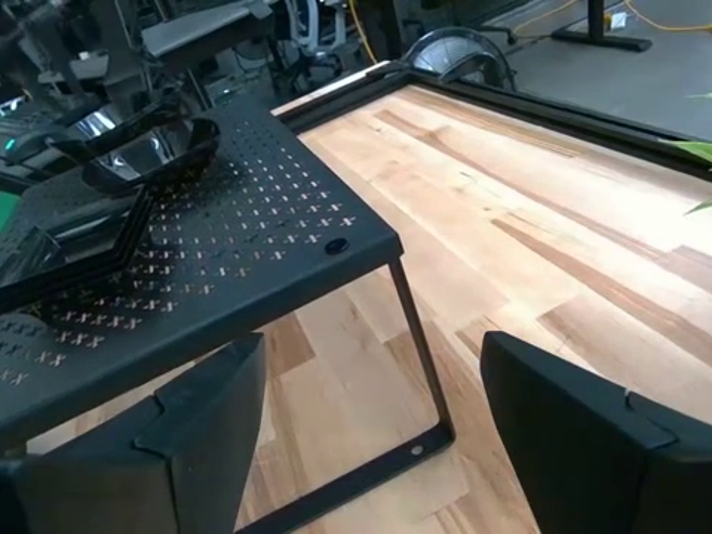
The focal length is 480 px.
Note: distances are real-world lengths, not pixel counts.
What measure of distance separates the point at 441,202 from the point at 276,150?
209mm

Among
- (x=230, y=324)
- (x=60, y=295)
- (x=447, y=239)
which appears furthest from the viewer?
(x=447, y=239)

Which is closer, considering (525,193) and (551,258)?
(551,258)

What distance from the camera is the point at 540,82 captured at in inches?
114.83

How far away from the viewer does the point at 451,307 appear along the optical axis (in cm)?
33.8

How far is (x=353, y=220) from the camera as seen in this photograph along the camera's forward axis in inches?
7.77

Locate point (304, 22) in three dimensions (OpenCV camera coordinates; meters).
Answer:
(-0.369, -1.739, 3.389)

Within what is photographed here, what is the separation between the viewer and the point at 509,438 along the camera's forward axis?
9.4cm

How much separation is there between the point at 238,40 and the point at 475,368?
3.424ft

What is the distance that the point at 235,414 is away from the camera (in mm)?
81

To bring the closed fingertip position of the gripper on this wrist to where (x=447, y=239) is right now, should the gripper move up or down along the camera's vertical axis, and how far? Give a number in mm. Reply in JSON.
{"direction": "up", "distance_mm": 41}

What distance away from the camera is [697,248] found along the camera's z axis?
0.317 m

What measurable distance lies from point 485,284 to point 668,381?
0.417 feet

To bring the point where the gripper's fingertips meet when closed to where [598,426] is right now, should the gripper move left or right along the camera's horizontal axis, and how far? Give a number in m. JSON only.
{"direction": "right", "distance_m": 0.028}

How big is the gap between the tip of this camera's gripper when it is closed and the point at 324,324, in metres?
0.253

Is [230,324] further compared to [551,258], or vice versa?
[551,258]

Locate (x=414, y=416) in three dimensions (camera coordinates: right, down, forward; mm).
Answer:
(33, 85, 275)

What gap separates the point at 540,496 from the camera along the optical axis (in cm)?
8.4

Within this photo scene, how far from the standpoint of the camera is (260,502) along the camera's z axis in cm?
25.7

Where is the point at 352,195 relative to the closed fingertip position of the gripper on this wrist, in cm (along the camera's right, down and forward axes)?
(-0.7, -5.1, 10.5)

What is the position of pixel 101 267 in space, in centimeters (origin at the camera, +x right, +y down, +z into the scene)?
(-10.5, 0.0, 19.2)

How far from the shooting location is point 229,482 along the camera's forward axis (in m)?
0.080

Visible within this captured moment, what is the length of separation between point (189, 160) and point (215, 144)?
22 millimetres

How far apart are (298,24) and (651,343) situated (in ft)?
11.961

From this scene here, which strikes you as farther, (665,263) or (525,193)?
(525,193)

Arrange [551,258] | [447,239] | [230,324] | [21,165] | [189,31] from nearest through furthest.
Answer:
[230,324] → [551,258] → [447,239] → [21,165] → [189,31]

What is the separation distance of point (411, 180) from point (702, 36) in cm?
316.1
